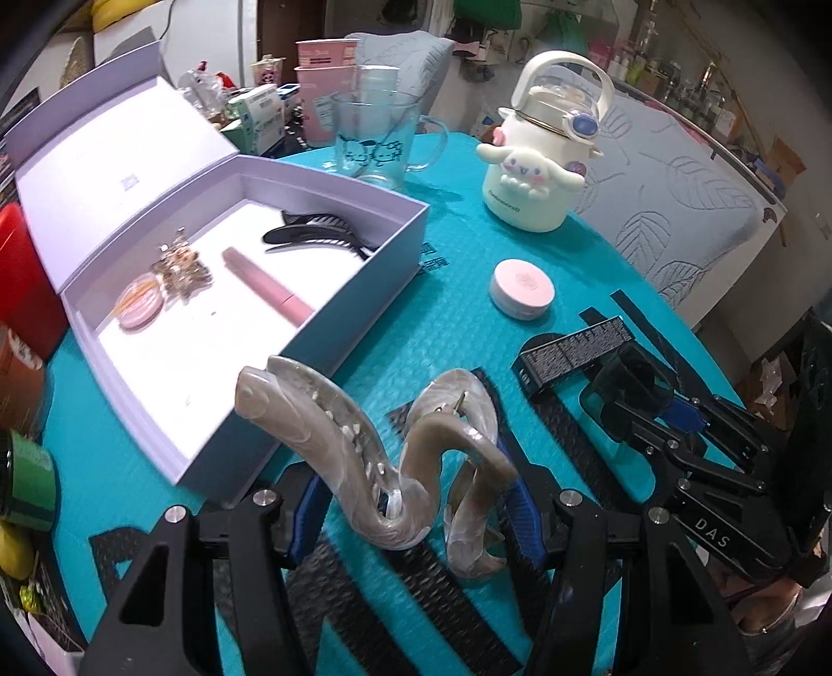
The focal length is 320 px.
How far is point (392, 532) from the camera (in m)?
0.096
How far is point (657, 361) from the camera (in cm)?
23.3
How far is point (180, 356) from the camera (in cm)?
17.9
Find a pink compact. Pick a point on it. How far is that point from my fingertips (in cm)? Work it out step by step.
Where the fingertips would meet: at (413, 434), depth ≈ 13.1 cm
Pink compact: at (521, 289), depth ≈ 22.3 cm
Ahead = object depth - fingertip depth = 22.3 - 13.1 = 9.2 cm
Right of the fingertips ≈ 7.9 cm
Down from the fingertips ≈ -8.0 cm
Distance = √(ahead² + right² + down²) = √(9.2² + 7.9² + (-8.0)²) = 14.5 cm
